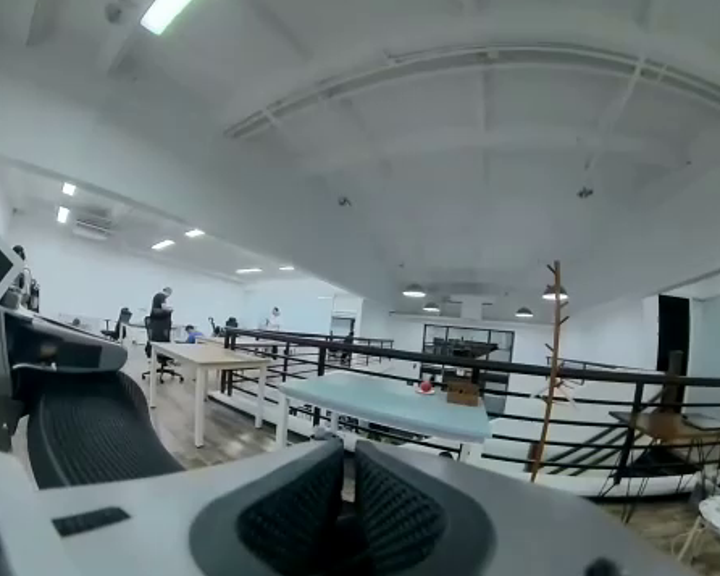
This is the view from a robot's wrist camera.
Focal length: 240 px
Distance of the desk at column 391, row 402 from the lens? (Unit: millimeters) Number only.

1365

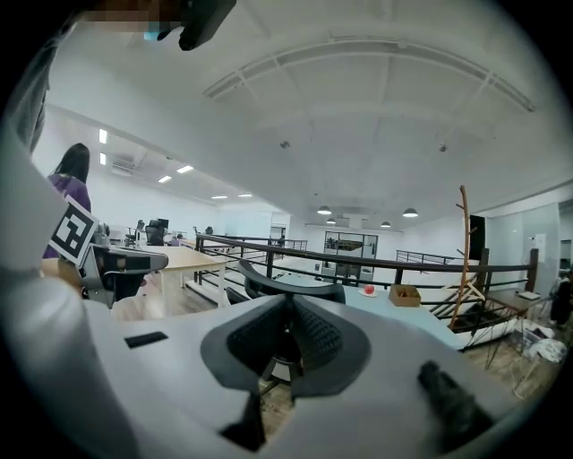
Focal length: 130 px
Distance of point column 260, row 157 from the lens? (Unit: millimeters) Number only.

3495

